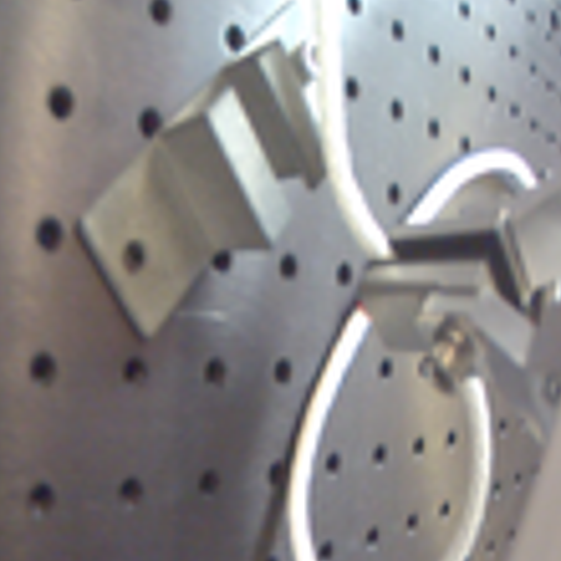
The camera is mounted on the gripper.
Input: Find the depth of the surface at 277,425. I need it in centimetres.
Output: 16.2 centimetres, roughly.
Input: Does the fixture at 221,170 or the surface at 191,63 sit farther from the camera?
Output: The surface at 191,63 is the more distant one.
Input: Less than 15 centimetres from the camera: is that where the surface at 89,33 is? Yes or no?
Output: Yes
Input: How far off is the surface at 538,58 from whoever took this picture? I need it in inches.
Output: Maybe 10.9 inches.
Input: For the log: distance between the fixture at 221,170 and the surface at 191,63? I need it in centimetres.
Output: They're about 3.5 centimetres apart.
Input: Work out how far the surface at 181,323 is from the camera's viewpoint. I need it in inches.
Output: About 5.6 inches.
